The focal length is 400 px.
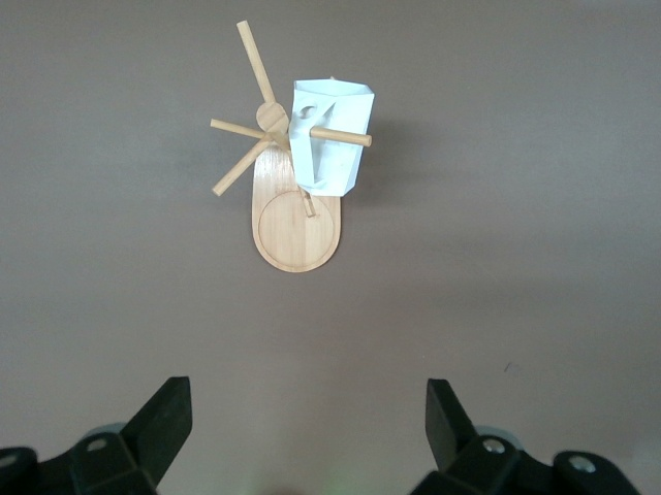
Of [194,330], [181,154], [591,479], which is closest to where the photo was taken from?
[591,479]

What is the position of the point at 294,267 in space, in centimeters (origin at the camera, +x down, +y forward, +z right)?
(2.5, 63.7, -6.2)

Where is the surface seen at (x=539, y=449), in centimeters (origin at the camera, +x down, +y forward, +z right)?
(34.7, 69.8, 36.2)

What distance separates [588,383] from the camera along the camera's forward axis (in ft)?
2.230

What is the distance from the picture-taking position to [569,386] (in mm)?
680

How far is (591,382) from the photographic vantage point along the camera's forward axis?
67.9cm

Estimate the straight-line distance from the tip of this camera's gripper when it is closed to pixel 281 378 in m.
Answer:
0.539

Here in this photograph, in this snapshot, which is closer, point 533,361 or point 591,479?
point 591,479

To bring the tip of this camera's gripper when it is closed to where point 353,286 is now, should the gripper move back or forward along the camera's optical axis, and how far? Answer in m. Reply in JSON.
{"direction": "forward", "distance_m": 0.487}

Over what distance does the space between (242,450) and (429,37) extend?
0.741m

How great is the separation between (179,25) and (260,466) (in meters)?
0.732

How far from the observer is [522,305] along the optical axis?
0.659 metres

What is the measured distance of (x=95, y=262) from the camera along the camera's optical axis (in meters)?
0.643

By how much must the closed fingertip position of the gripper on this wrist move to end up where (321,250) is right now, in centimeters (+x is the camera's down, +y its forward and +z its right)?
(-6.5, 46.9, -0.9)

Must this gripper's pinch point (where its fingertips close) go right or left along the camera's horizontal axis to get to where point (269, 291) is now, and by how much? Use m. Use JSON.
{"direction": "left", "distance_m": 0.095}

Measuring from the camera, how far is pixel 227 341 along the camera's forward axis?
66.5cm

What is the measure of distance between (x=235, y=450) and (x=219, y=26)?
692 millimetres

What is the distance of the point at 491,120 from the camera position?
2.018 ft

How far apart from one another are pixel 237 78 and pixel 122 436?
588mm

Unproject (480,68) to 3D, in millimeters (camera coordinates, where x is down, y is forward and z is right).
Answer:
(-279, 604, 223)

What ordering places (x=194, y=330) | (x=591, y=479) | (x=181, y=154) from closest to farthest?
(x=591, y=479) → (x=181, y=154) → (x=194, y=330)

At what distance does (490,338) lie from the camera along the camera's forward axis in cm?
66.6

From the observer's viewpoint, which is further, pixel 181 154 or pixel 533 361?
pixel 533 361

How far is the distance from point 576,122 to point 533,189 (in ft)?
0.394

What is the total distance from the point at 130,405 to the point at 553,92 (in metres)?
0.857

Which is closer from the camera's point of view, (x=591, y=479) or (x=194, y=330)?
(x=591, y=479)

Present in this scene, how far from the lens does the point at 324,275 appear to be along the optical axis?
649 millimetres
